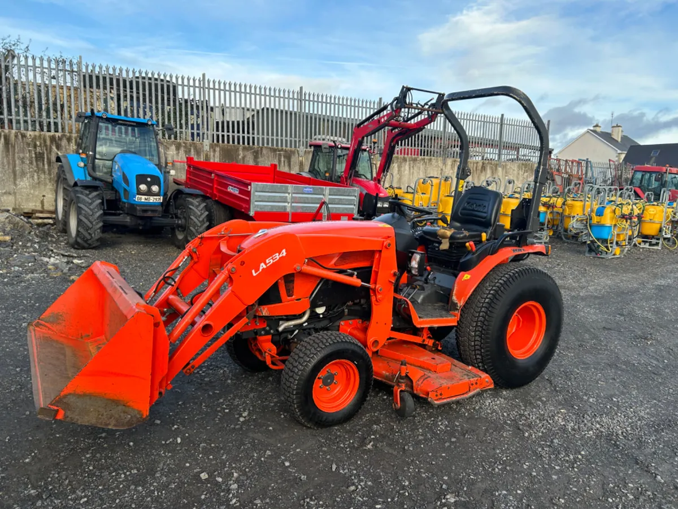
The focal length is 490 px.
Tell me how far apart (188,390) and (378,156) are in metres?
13.1

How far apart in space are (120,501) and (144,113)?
10.9m

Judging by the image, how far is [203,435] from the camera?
10.2 ft

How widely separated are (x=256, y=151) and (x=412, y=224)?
383 inches

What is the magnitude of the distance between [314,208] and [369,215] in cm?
347

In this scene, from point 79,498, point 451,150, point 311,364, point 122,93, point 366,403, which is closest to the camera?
point 79,498

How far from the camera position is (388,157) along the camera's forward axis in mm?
11297

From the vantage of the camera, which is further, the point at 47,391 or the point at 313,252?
the point at 313,252

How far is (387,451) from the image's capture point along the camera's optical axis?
3.05 metres

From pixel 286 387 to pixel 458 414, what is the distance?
1.33 meters

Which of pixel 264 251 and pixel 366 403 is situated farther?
pixel 366 403

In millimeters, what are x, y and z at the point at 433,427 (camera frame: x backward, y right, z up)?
(-3369, 642, -1178)

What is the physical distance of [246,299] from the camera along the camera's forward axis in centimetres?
297

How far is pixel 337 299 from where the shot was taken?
345 centimetres

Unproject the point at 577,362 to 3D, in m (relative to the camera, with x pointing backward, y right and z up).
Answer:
(-4.68, 2.26, -1.02)

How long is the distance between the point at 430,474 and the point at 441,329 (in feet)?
5.39

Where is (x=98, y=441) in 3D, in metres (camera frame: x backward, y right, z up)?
(-2.96, -1.44, -1.12)

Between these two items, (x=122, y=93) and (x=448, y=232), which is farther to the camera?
(x=122, y=93)

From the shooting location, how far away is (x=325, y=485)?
271cm

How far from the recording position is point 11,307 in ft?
17.4

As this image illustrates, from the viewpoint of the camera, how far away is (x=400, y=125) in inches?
410

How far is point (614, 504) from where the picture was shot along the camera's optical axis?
8.80 feet

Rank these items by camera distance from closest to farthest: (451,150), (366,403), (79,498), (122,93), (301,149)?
1. (79,498)
2. (366,403)
3. (122,93)
4. (301,149)
5. (451,150)
